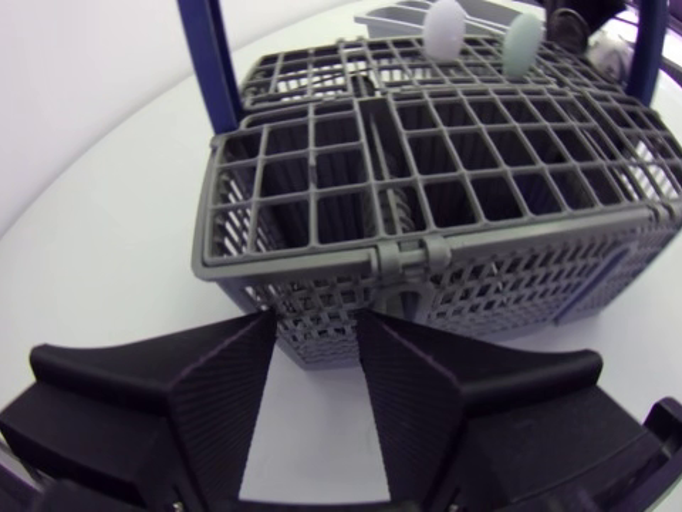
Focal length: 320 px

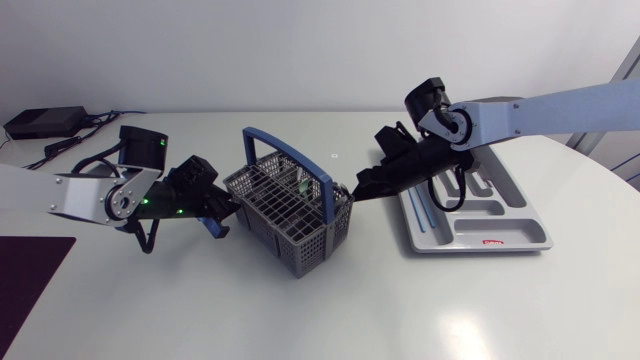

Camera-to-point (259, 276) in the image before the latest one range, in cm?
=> 8.3 centimeters
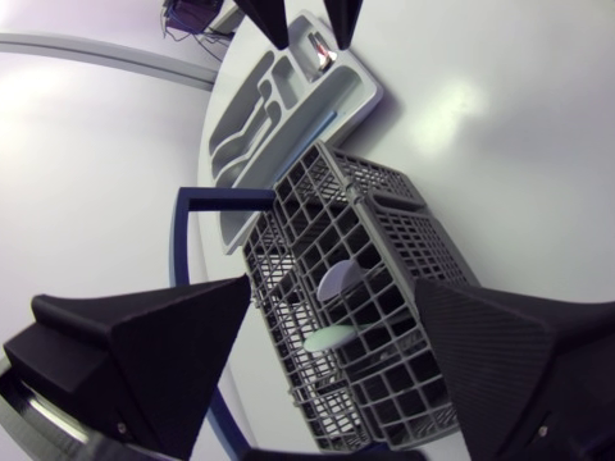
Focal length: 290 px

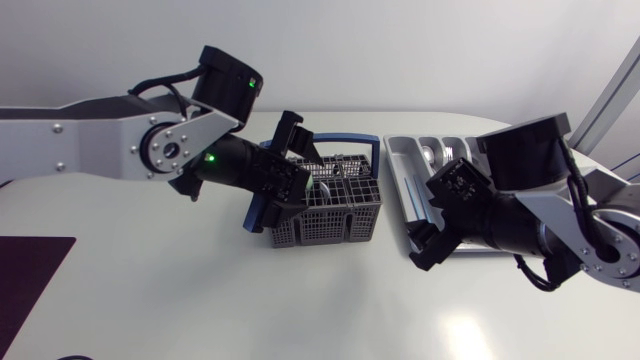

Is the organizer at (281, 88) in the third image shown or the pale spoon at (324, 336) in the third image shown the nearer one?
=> the pale spoon
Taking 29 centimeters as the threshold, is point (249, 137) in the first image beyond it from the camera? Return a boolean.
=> false
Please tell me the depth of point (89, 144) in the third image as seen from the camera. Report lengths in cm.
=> 67.8 centimeters
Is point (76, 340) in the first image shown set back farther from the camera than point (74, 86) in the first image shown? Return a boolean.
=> false
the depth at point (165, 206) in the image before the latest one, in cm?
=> 75.7 centimeters
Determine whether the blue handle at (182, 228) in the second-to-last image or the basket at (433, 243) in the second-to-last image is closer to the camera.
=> the blue handle
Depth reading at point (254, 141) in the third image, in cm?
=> 53.1 centimeters
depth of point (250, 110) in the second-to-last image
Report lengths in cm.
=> 55.0 centimeters
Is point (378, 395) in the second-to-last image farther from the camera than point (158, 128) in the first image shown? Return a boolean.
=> false
